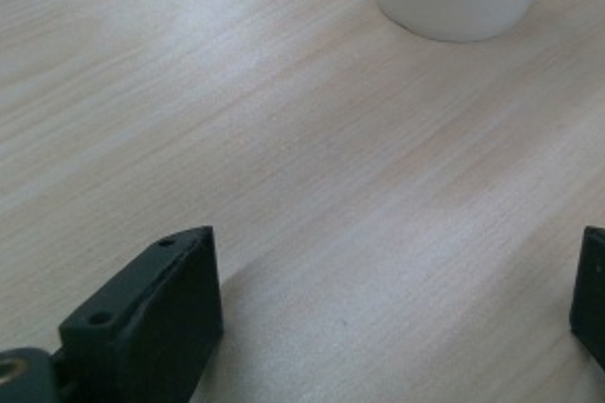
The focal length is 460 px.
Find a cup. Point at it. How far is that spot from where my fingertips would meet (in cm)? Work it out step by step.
Where the fingertips would meet: at (391, 254), depth ≈ 11.4 cm
Cup: at (458, 7), depth ≈ 14.2 cm
Forward = object depth - fingertip depth = 14.2 - 11.4 = 2.8 cm
Right of the fingertips ≈ 2.3 cm
Down from the fingertips ≈ -7.5 cm
Total distance = √(forward² + right² + down²) = √(2.8² + 2.3² + (-7.5)²) = 8.3 cm
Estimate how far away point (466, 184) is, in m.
0.13
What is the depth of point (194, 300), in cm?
8.1
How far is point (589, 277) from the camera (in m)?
0.09
